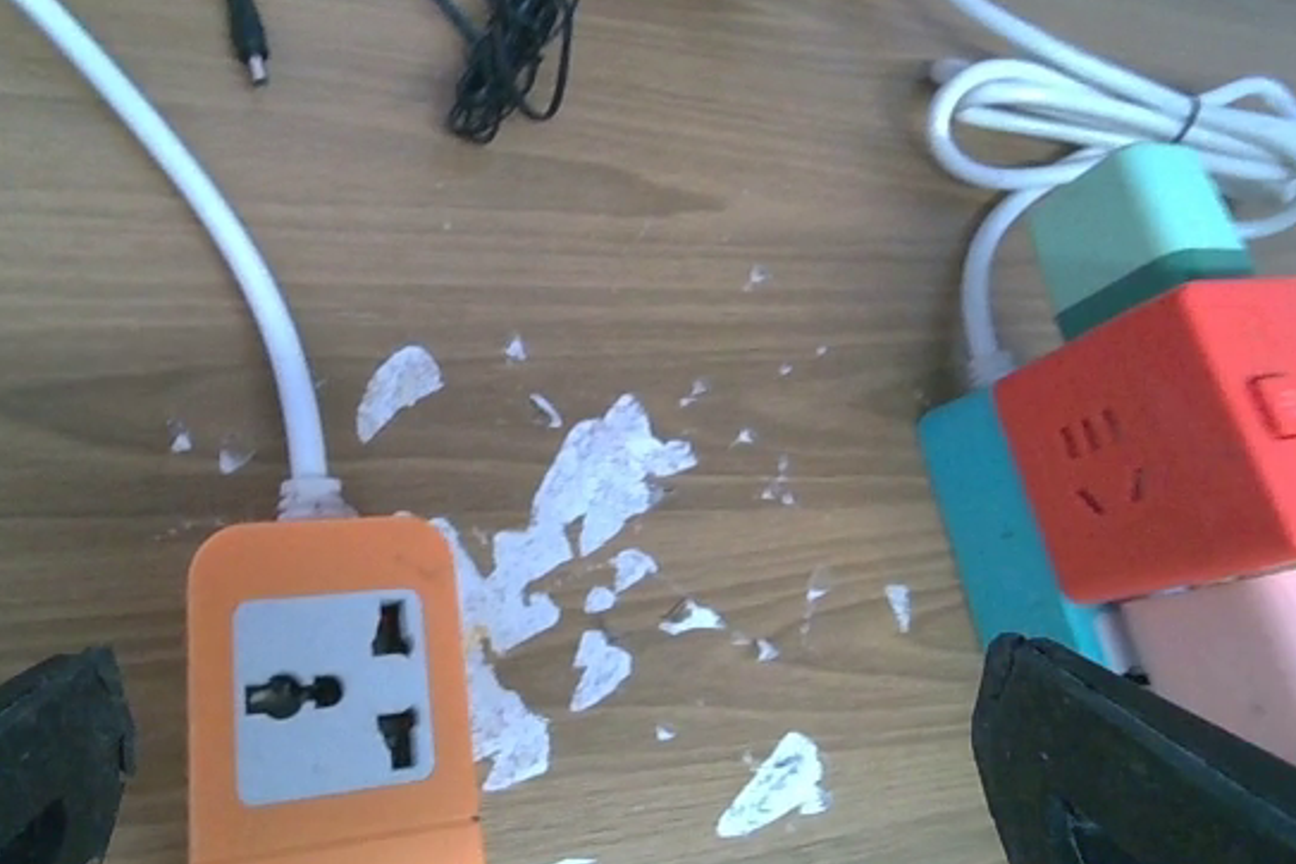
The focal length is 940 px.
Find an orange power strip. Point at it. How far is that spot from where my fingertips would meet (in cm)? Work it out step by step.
Where the fingertips would meet: pixel (553, 706), depth ≈ 9.5 cm
Orange power strip: pixel (335, 795), depth ≈ 15.8 cm
Ahead = object depth - fingertip depth = 15.8 - 9.5 = 6.3 cm
Right of the fingertips ≈ -3.7 cm
Down from the fingertips ≈ 3.8 cm
Total distance = sqrt(ahead^2 + right^2 + down^2) = sqrt(6.3^2 + (-3.7)^2 + 3.8^2) = 8.2 cm
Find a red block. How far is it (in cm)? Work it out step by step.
Position in the image: (1161, 433)
Opposite edges: (1147, 303), (1197, 583)
Size in the image = sqrt((1197 - 1147)^2 + (583 - 303)^2) = 284 px
Real size ≈ 6.0 cm
Distance = focal length * real size / size in the image = 940 * 6.0 / 284 = 19.9 cm
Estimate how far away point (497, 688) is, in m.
0.204
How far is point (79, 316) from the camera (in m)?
0.204
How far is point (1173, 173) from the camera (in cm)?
22.9
